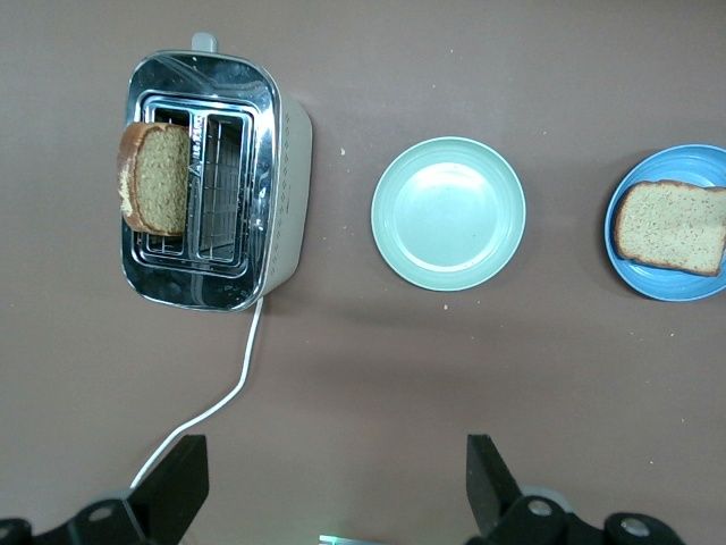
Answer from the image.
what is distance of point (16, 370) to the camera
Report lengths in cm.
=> 67.2cm.
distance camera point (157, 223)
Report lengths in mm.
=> 417mm.
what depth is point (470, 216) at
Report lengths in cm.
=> 58.2cm.
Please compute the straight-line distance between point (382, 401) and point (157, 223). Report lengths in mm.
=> 392mm.
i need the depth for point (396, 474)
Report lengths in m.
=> 0.659m.
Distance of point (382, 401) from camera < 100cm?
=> Yes.
